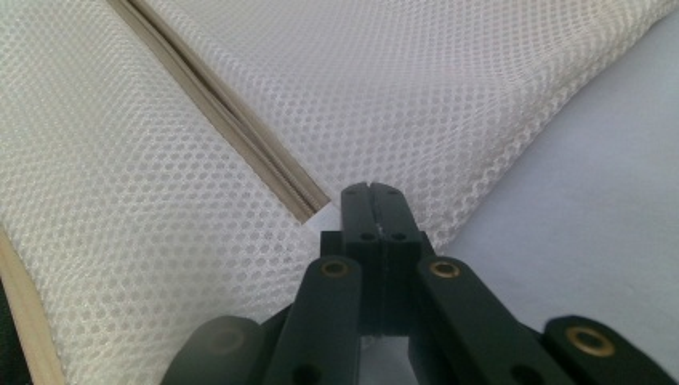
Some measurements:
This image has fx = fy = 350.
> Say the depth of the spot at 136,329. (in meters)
roughly 0.079m
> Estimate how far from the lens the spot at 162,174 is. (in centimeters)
roughly 10.1cm
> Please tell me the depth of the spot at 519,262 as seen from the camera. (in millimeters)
roughly 105mm
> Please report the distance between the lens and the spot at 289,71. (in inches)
roughly 5.6in
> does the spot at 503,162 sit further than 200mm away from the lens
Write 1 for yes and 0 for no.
0
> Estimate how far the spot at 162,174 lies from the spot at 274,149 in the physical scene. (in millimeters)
roughly 33mm
